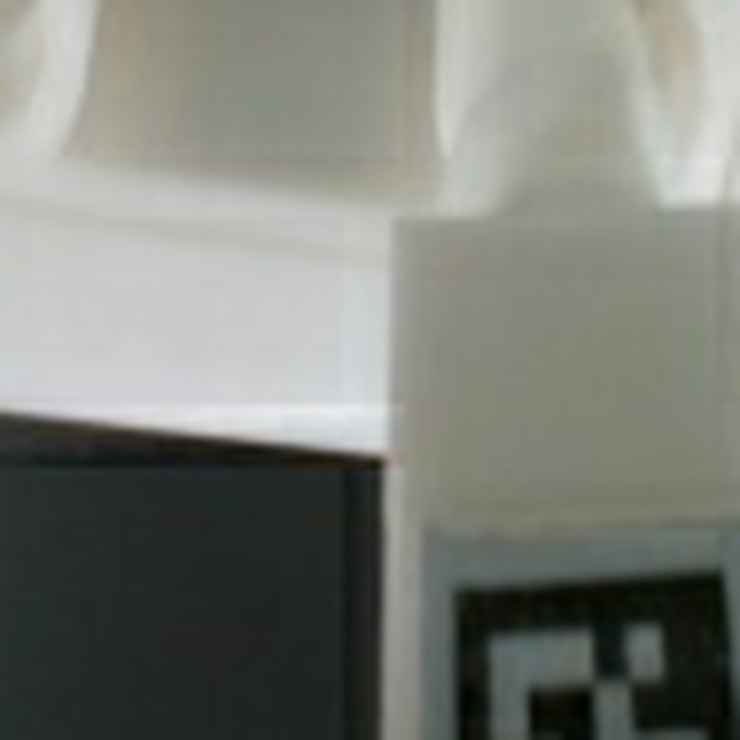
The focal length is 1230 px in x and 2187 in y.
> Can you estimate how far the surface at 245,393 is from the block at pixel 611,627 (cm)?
Estimated: 8.3 cm.
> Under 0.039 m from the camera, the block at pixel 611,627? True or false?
False.
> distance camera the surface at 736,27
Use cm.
Roughly 12.6 cm from the viewpoint.
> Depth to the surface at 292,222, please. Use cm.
About 14.6 cm from the camera.
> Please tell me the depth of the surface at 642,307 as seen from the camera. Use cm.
Roughly 8.9 cm from the viewpoint.
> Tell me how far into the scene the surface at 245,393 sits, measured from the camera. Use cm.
Depth: 15.7 cm.
